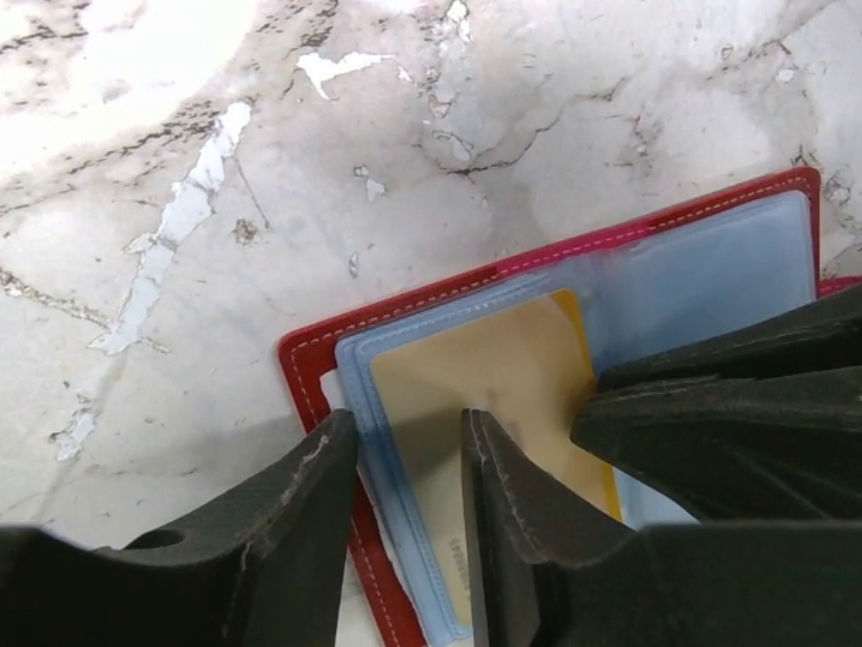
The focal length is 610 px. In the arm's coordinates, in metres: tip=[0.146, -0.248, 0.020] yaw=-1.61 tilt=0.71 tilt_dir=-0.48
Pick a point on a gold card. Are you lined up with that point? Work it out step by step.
Gold card: at (508, 366)
Going straight down, the gripper lands at: (407, 419)
Error right in the image ~ 0.026 m
Error up in the image ~ 0.011 m
Image right, in the arm's axes = (cos(yaw), sin(yaw)) = (cos(-1.61), sin(-1.61)) = (-0.039, -0.999)
Image up, in the arm's axes = (-sin(yaw), cos(yaw)) = (0.999, -0.039)
Move = error right * image right + error up * image up = 0.026 * (-0.039, -0.999) + 0.011 * (0.999, -0.039) = (0.010, -0.026) m
Goal = tip + move = (0.146, -0.248) + (0.010, -0.026) = (0.156, -0.274) m
Distance to move = sqrt(0.010**2 + (-0.026)**2) = 0.028 m
Lined up (within 0.02 m)? 0.028 >= 0.02, so no
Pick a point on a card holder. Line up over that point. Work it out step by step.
Card holder: at (687, 286)
Going straight down, the gripper lands at: (407, 419)
Error right in the image ~ 0.082 m
Error up in the image ~ 0.029 m
Image right, in the arm's axes = (cos(yaw), sin(yaw)) = (cos(-1.61), sin(-1.61)) = (-0.039, -0.999)
Image up, in the arm's axes = (-sin(yaw), cos(yaw)) = (0.999, -0.039)
Move = error right * image right + error up * image up = 0.082 * (-0.039, -0.999) + 0.029 * (0.999, -0.039) = (0.026, -0.083) m
Goal = tip + move = (0.146, -0.248) + (0.026, -0.083) = (0.172, -0.331) m
Distance to move = sqrt(0.026**2 + (-0.083)**2) = 0.087 m
Lined up before moving (within 0.02 m)? 0.087 >= 0.02, so no
